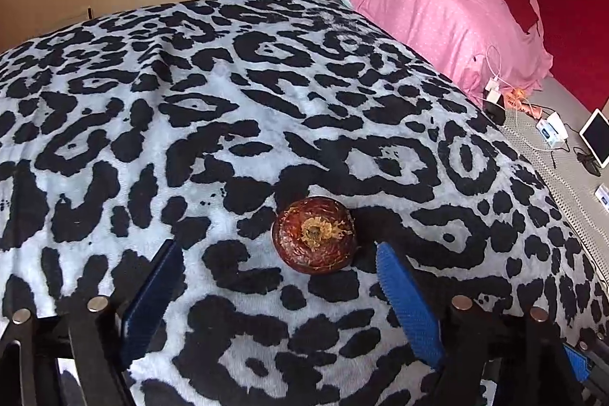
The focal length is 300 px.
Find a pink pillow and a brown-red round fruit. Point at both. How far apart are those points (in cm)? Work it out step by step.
Pink pillow: at (439, 5), depth ~ 84.8 cm
Brown-red round fruit: at (313, 236), depth ~ 13.8 cm
Offset across the image ~ 84.9 cm
Depth offset = 84.8 - 13.8 = 71.0 cm
Distance = sqrt(offset across the image**2 + depth offset**2) = sqrt(84.9**2 + 71.0**2) = 110.7 cm
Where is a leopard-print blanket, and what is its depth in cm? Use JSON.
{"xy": [185, 101], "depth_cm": 21.3}
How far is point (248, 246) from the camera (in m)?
0.15
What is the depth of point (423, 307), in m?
0.07
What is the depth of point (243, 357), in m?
0.11
